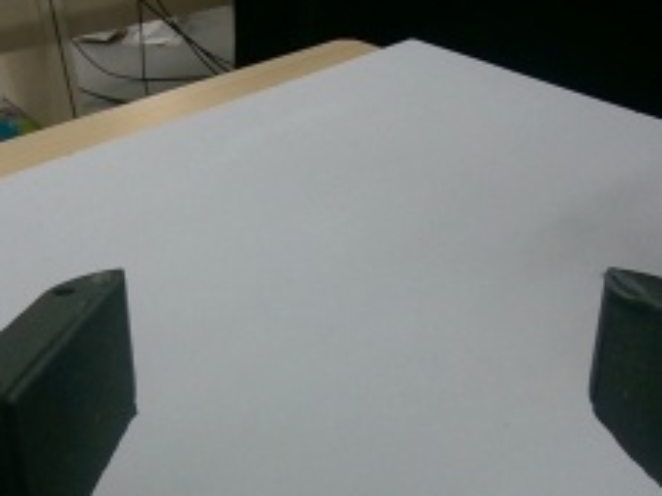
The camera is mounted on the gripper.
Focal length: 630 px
1. distance from camera to point (477, 131)? Use a full sentence.
Point (477, 131) sits 20 inches from the camera.
2. Which object, point (547, 294) or point (480, 204), has more distance to the camera? Use a full sentence.
Of point (547, 294) and point (480, 204), the more remote from the camera is point (480, 204).
3. Is point (364, 456) or is point (344, 335) the farther one from the camera? Use a full sentence.
Between point (364, 456) and point (344, 335), the object deeper in the scene is point (344, 335).
4. How far away from the viewer does point (256, 468) sit? Use a full sentence.
Seen from the camera, point (256, 468) lies at a depth of 10 inches.
5. Can you tell how far point (538, 7) is from the camera? Use a full sentence.
From the lens, point (538, 7) is about 42 inches away.
6. need distance point (477, 131) to point (547, 294)
Use a full sentence.
Point (477, 131) and point (547, 294) are 8 inches apart.
